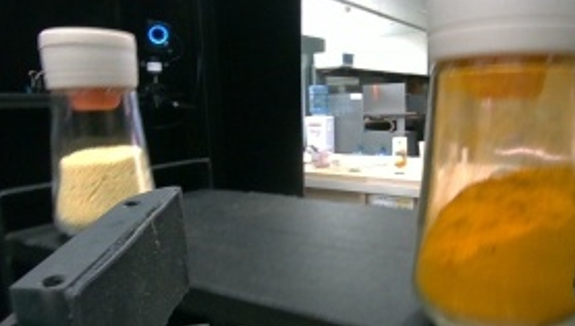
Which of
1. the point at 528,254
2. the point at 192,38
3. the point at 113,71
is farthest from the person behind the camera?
the point at 192,38

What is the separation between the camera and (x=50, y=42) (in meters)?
0.281

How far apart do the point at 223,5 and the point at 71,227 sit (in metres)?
1.281

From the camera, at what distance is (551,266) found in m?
0.131

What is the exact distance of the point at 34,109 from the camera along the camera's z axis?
3.795 feet

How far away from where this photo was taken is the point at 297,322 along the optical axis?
0.191m

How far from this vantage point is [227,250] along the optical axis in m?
0.280

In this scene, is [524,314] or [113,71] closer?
[524,314]

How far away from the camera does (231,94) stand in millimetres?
1508

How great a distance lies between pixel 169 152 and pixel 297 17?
25.67 inches

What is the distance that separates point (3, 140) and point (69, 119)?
0.968 metres

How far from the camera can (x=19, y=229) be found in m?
0.317

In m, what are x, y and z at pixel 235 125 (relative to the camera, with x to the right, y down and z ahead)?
(-0.166, -0.123, 1.531)

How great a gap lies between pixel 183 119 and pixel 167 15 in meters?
0.317

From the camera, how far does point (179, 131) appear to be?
149.1 centimetres

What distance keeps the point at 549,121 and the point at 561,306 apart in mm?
60

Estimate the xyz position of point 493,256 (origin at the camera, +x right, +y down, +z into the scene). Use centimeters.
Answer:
(6.6, 3.0, 13.8)

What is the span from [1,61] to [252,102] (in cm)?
69.5

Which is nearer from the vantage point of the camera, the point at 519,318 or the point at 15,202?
the point at 519,318

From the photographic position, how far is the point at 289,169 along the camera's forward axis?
1.681 metres

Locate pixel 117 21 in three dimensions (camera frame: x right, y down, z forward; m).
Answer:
(-0.475, -0.398, 1.346)

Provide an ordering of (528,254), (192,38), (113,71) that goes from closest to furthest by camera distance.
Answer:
(528,254) < (113,71) < (192,38)

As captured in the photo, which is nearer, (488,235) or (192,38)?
(488,235)
